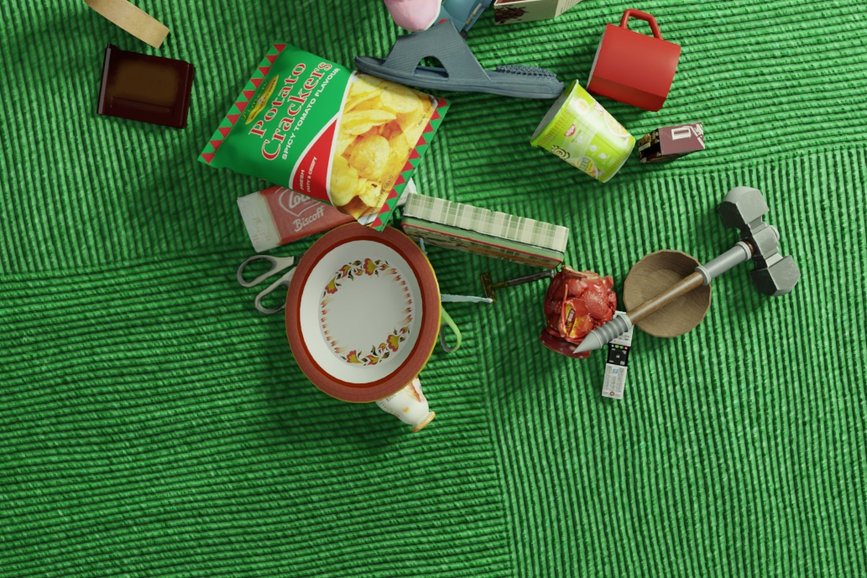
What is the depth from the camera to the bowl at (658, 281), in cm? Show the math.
Edge pixels: (623, 293), (711, 293)
Actual span across the view ≈ 11.8 cm
Span in pixels = 711 − 623 = 88 px
Focal length ≈ 770 px
Distance from the camera = focal length × actual span / span in pixels = 770 × 11.8 / 88 = 103.2 cm
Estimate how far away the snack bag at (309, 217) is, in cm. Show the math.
Edge pixels: (248, 234), (412, 179)
Actual span across the view ≈ 22.5 cm
Span in pixels = √((412 − 248)² + (234 − 179)²) = 173 px
Distance from the camera = focal length × actual span / span in pixels = 770 × 22.5 / 173 = 100.1 cm
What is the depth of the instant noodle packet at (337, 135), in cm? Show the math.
Edge pixels: (235, 100), (414, 169)
Actual span across the view ≈ 23.7 cm
Span in pixels = √((414 − 235)² + (169 − 100)²) = 192 px
Distance from the camera = focal length × actual span / span in pixels = 770 × 23.7 / 192 = 95.0 cm
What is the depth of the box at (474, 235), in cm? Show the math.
Edge pixels: (401, 213), (564, 250)
Actual span across the view ≈ 21.1 cm
Span in pixels = √((564 − 401)² + (250 − 213)²) = 167 px
Distance from the camera = focal length × actual span / span in pixels = 770 × 21.1 / 167 = 97.3 cm
